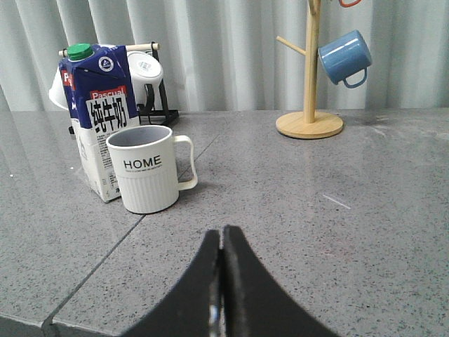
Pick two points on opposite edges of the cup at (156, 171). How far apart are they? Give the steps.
Actual size: about 11.4 cm
Opposite edges: (144, 126), (167, 207)
Size in pixels = sqrt((167 - 144)^2 + (207 - 126)^2) = 84 px
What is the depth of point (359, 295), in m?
0.300
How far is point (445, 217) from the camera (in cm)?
38.6
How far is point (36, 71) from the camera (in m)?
1.025
